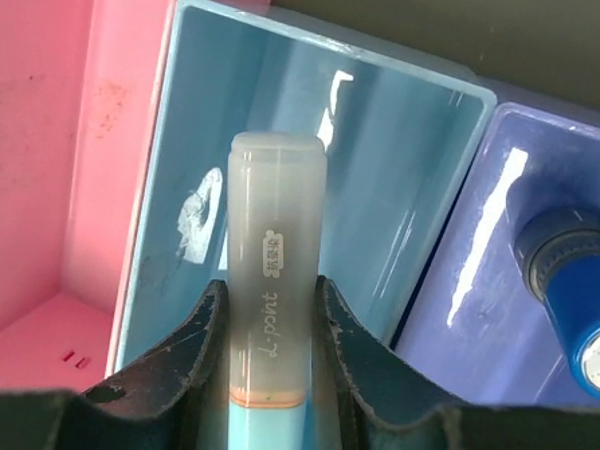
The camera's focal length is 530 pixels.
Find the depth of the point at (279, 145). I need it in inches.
4.7 inches
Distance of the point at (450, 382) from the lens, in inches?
8.4 inches
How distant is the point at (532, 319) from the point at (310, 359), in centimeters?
9.9 centimeters
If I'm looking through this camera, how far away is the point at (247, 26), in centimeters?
15.7 centimeters
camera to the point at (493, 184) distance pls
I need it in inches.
7.1 inches
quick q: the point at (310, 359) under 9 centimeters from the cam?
no
